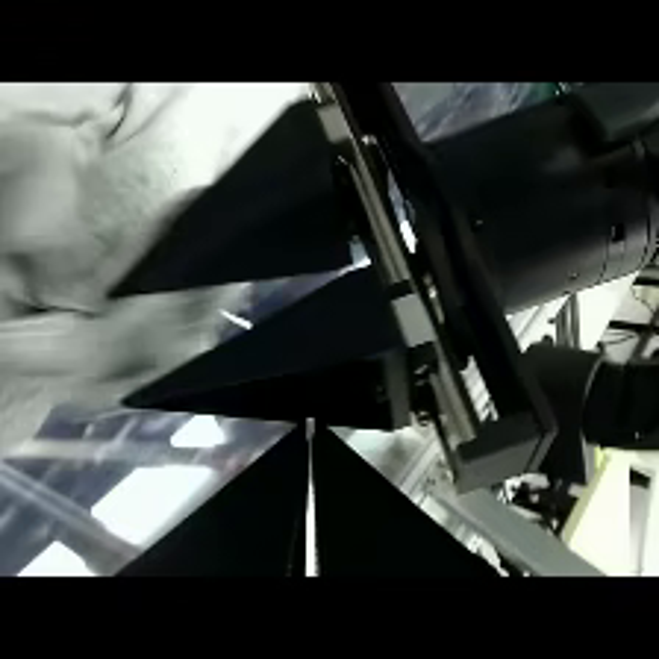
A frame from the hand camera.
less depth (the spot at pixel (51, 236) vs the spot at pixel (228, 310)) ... the spot at pixel (51, 236)
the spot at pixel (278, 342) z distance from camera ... 18.1 cm
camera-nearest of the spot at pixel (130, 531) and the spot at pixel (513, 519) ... the spot at pixel (130, 531)
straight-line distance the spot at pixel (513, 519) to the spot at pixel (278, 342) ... 41.7 cm
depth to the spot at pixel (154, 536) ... 38.8 cm
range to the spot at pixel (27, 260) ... 30.0 cm
